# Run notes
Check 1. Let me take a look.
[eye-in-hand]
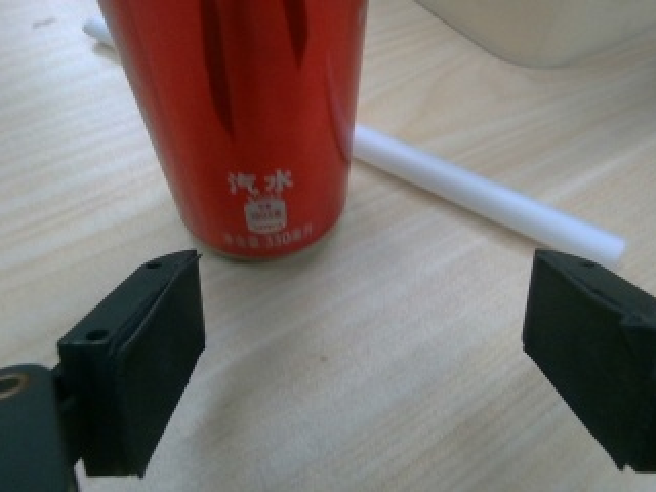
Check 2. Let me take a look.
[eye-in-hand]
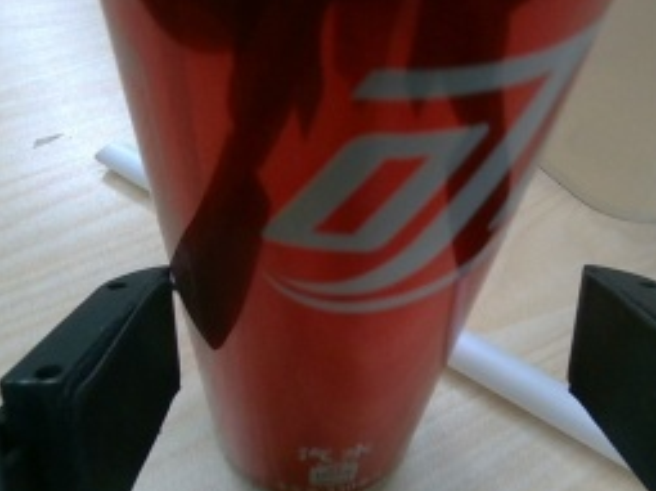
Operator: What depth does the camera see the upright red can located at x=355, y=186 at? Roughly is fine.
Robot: about 67mm
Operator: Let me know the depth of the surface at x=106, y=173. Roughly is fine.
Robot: about 217mm
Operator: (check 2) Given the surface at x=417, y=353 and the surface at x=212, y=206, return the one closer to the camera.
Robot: the surface at x=212, y=206
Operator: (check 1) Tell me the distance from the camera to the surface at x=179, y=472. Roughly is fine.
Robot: about 109mm
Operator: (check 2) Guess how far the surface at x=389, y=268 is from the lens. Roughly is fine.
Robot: about 73mm
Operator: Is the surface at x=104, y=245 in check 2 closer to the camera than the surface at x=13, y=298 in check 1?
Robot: no
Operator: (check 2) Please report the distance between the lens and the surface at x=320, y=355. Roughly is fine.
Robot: about 91mm
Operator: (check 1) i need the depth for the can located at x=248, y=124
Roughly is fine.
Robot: about 98mm
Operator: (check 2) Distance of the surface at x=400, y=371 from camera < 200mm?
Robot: yes
